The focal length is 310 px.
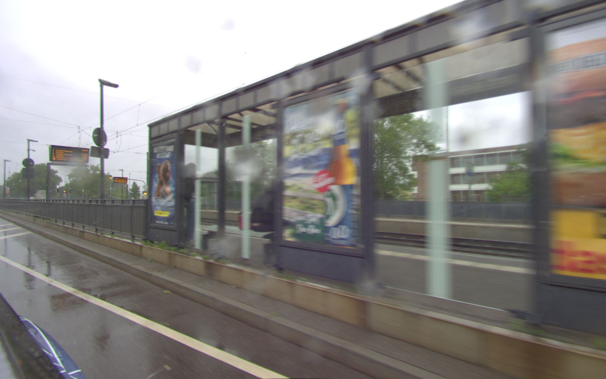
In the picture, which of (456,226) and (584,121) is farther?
(584,121)

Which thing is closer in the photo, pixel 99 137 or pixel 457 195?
pixel 457 195

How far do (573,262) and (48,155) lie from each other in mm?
20497

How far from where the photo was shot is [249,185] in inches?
181

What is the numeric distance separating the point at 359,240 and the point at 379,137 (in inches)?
794

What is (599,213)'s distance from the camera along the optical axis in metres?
10.5

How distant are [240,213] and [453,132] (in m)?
3.44

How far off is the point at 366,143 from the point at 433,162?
2625 centimetres

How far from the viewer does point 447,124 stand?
2759mm

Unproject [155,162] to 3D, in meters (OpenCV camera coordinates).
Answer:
(-3.07, -0.54, 6.75)

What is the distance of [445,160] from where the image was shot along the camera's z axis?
9.12 ft

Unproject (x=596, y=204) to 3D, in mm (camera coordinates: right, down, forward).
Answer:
(10125, 544, 10701)

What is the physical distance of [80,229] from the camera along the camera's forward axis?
10388 millimetres

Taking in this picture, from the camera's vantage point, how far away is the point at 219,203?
5.01 metres

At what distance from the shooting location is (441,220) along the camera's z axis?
9.11 ft

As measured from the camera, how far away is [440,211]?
2769mm

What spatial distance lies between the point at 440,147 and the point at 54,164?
18.6 meters

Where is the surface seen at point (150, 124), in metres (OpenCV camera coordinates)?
(-3.21, -1.35, 6.82)

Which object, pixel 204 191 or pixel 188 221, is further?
pixel 188 221

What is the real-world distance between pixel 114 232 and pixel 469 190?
865 cm

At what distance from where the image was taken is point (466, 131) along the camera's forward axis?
2588 millimetres

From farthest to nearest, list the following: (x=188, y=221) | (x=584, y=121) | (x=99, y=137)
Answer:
(x=584, y=121) → (x=99, y=137) → (x=188, y=221)

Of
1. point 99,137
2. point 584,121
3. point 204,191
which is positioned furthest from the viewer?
point 584,121
